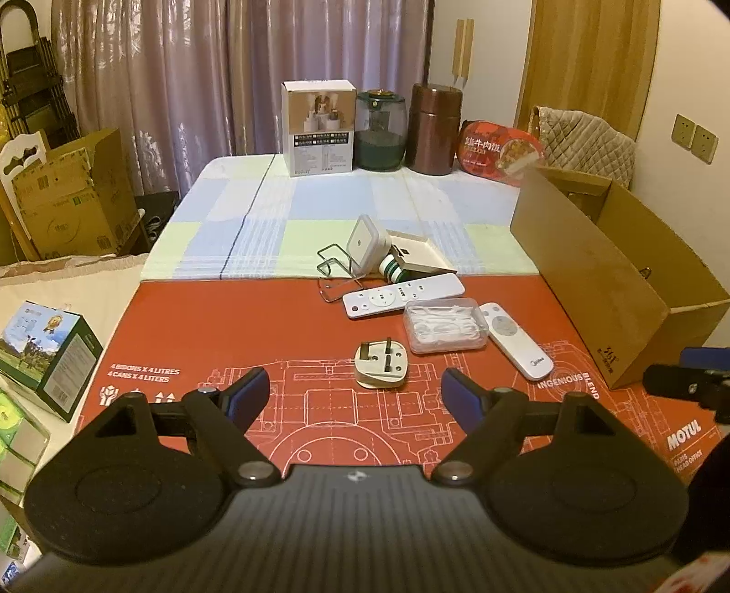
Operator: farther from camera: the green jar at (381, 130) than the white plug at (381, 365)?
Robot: yes
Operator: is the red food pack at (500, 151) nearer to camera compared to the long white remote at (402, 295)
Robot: no
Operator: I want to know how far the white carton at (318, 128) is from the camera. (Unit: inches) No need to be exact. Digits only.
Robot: 24
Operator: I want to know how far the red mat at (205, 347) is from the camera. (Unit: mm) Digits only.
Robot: 344
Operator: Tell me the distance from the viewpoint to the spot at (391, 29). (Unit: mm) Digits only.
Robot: 1173
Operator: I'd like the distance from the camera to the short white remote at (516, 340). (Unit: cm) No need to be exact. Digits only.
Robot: 35
